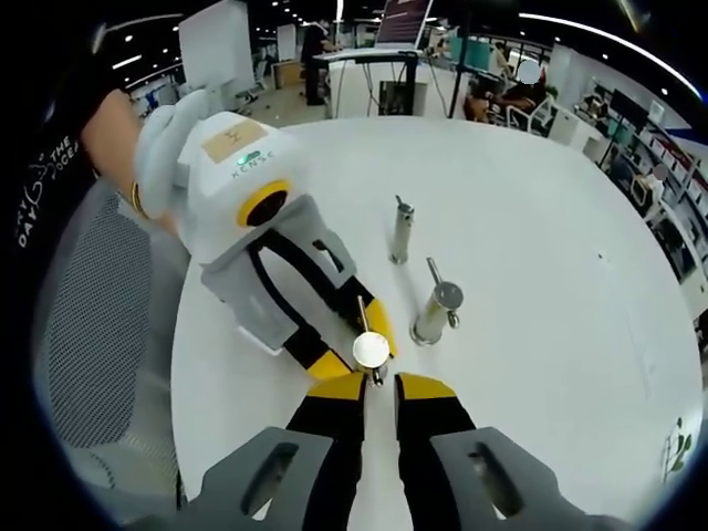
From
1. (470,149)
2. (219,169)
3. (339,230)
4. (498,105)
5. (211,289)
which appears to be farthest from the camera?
(498,105)

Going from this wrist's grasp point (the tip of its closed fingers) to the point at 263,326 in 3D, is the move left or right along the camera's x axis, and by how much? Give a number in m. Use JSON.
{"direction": "left", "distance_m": 0.064}

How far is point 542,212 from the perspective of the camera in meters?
0.289

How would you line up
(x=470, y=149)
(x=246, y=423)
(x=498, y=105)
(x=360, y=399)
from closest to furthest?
(x=360, y=399), (x=246, y=423), (x=470, y=149), (x=498, y=105)

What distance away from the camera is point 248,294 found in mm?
122

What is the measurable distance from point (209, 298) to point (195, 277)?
0.137 feet

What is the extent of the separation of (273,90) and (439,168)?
539.3 cm

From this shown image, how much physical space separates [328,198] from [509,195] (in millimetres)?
274

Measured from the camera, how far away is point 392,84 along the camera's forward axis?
1.750 m

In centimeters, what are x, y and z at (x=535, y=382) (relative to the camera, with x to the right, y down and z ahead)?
(15.2, 10.1, 15.5)

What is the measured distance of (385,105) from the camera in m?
1.909

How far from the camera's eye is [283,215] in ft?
0.428

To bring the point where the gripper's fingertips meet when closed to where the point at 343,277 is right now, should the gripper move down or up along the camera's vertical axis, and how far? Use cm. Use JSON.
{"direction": "up", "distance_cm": 5.8}

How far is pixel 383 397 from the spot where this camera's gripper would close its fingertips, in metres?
0.046

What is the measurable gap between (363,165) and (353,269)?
0.237m

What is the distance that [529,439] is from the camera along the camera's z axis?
12.5 cm

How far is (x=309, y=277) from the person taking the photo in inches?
5.92

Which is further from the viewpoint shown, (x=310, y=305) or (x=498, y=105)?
(x=498, y=105)

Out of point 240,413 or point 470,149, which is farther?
point 470,149

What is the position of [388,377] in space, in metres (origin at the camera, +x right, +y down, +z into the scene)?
(0.016, 0.082, 0.166)

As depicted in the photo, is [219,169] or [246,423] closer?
[219,169]

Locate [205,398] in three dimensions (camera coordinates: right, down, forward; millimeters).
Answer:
(-141, 111, 145)

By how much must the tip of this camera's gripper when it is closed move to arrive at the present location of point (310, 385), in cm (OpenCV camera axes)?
(-4.8, 2.6, 3.6)

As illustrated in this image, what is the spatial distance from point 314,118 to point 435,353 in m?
2.994

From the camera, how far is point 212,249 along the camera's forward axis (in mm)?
88

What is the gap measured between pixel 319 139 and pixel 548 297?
446mm

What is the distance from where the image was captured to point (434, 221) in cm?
26.3
